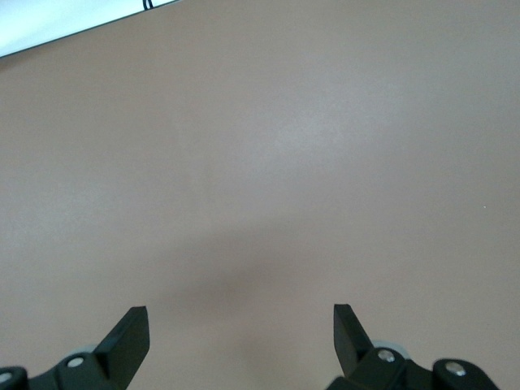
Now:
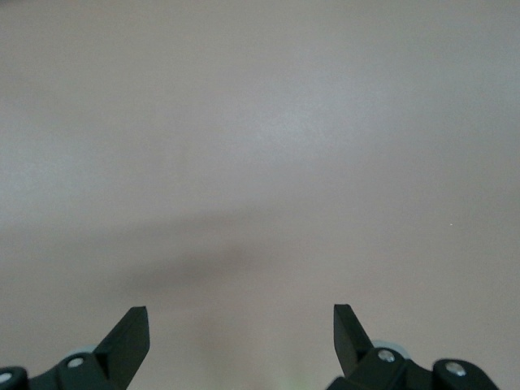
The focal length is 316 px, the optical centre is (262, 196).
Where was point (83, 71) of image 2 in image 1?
[108, 104]
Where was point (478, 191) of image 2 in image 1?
[509, 169]
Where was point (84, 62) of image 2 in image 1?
[108, 96]
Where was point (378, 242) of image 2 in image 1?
[410, 233]
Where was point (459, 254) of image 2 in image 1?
[497, 237]
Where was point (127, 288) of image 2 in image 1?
[169, 305]
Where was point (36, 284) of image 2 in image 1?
[84, 309]
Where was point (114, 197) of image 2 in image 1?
[148, 217]
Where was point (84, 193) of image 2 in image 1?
[119, 218]
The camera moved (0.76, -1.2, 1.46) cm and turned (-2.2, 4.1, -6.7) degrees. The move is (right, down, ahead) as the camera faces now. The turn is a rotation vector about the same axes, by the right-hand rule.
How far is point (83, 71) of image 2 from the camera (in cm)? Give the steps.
In image 1: (108, 104)
Lens distortion: small
Without the rotation = (108, 104) rotated by (2.2, -4.1, 6.7) degrees = (90, 67)
Disparity in x = 90 - 83 = 7 px, too small to triangulate
Estimated depth ≈ 62.0 cm
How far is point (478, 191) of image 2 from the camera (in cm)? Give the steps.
In image 1: (509, 169)
Lens distortion: small
Without the rotation = (509, 169) rotated by (2.2, -4.1, 6.7) degrees = (477, 185)
Disparity in y = 185 - 191 = -6 px, too small to triangulate
Estimated depth ≈ 64.5 cm
